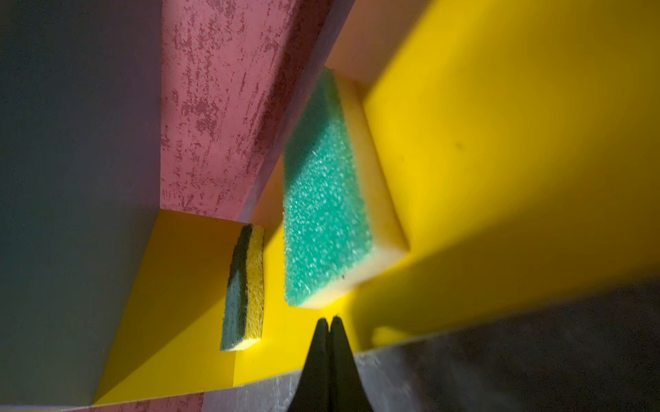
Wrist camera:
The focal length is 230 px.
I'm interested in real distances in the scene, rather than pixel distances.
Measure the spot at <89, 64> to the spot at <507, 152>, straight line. approximately 7.2 inches
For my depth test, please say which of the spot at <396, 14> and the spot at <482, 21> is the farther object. the spot at <396, 14>
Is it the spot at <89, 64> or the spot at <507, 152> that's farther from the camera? the spot at <89, 64>
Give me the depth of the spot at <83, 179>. approximately 4.9 inches
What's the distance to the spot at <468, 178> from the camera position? approximately 2.7 inches
